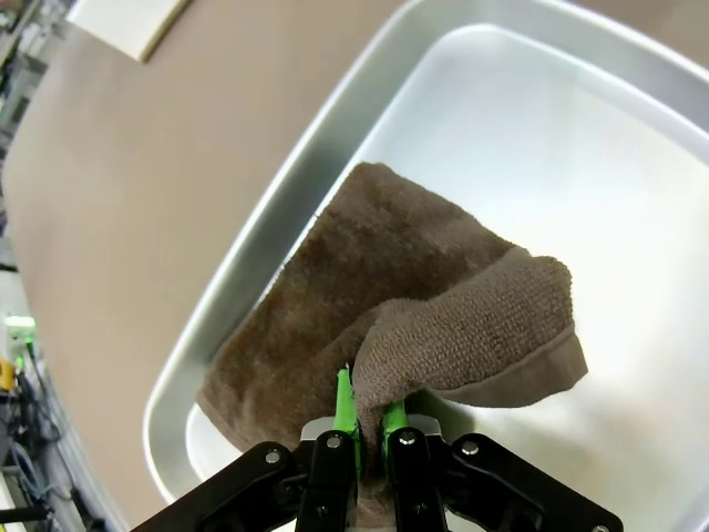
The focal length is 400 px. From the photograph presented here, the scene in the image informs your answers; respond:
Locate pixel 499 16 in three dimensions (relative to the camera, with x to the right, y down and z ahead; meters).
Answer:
(0.081, -0.138, 0.170)

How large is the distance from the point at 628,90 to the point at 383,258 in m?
0.142

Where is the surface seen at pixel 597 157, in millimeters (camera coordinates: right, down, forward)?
(110, -53, 148)

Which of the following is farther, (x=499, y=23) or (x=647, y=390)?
(x=499, y=23)

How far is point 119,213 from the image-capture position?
29.7cm

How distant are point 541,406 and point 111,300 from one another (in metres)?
0.306

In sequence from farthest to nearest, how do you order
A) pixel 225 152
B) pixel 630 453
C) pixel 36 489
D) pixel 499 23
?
pixel 36 489, pixel 225 152, pixel 499 23, pixel 630 453

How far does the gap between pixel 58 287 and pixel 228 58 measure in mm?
285

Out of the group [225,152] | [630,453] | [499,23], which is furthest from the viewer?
[225,152]

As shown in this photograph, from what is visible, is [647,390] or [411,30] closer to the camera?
[647,390]

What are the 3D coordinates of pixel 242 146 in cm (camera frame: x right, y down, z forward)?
(-6.4, -8.1, 23.5)

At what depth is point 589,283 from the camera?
5.75 inches

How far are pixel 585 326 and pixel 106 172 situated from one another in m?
0.382

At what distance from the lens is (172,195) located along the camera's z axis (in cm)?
26.3

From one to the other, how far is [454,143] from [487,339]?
0.112 m

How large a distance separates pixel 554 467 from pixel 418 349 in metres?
0.092

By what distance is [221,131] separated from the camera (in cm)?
24.8

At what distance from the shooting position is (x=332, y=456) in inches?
3.66

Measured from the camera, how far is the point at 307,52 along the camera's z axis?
223 millimetres

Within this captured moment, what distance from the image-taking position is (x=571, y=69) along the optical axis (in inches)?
6.09

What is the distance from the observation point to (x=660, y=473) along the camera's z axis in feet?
0.374

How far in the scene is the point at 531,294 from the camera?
116mm
